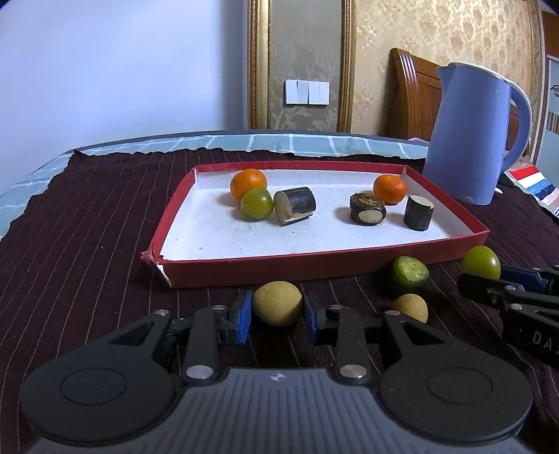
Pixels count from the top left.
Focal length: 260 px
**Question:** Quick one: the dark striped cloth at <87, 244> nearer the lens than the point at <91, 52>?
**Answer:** yes

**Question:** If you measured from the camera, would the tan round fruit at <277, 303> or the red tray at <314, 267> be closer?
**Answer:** tan round fruit

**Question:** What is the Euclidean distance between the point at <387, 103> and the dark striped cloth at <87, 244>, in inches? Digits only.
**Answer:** 47.6

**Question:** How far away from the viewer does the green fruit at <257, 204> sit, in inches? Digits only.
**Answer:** 10.5

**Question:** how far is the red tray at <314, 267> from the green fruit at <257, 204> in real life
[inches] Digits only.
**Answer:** 4.1

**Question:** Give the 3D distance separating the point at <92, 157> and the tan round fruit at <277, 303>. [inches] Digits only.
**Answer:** 24.5

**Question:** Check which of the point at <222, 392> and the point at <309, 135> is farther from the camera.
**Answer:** point at <309, 135>

